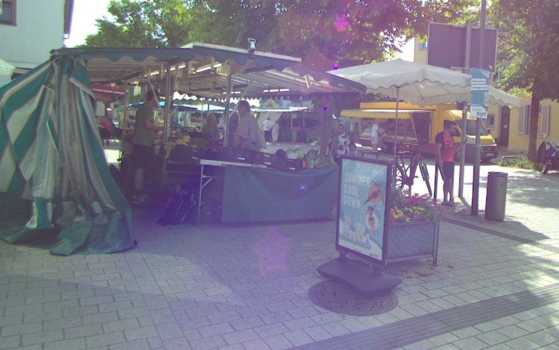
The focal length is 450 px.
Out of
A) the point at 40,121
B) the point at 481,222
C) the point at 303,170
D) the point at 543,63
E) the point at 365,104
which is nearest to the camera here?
the point at 40,121

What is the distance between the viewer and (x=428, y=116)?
21959 mm

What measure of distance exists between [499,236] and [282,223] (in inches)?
120

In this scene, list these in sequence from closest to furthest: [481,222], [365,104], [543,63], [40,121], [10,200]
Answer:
[40,121]
[10,200]
[481,222]
[543,63]
[365,104]

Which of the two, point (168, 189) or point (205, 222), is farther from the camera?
point (168, 189)

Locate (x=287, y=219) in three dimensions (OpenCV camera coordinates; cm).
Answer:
(13, 64, 685)

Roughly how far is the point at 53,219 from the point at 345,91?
4.46 m

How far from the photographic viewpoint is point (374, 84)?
706cm

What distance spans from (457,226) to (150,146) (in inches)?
199

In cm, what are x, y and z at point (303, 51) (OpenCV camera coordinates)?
(61, -296, 1117)

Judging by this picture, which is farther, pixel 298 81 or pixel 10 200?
pixel 298 81

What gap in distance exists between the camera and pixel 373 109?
25796mm

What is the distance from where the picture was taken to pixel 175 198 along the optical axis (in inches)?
246

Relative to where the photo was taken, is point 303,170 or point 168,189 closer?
point 303,170

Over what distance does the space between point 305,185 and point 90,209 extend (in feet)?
9.57

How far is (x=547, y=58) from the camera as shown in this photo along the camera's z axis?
16.5 metres

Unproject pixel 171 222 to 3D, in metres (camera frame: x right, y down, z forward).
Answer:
(-1.44, 0.59, 6.24)

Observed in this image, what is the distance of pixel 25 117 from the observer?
18.3ft

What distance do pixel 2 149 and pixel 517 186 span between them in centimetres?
1219

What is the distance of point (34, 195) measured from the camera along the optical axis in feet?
18.0

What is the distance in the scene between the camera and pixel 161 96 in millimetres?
7245

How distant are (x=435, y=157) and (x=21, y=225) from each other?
709cm

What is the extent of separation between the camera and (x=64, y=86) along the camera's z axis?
5.07 metres
